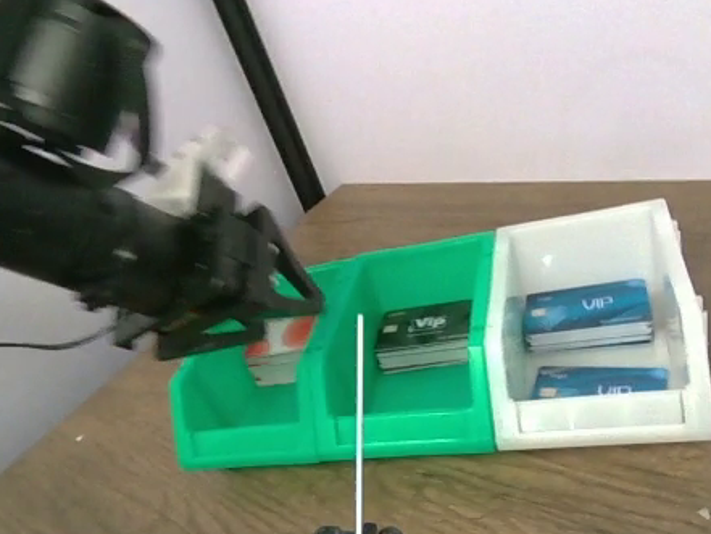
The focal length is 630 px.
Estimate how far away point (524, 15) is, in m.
0.59
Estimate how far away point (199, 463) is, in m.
0.47
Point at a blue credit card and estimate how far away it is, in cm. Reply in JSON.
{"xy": [557, 379], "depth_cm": 44.6}
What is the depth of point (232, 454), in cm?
46.3
